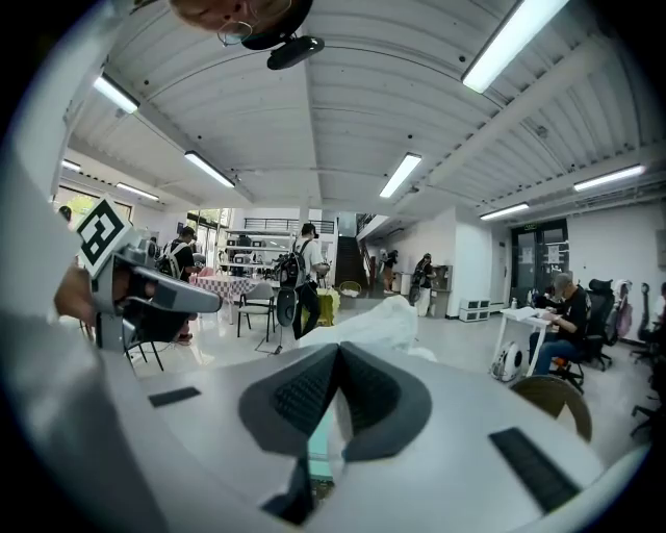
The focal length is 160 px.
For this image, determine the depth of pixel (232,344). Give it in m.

1.81m

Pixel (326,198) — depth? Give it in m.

3.88m

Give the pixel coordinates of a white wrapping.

(381,321)

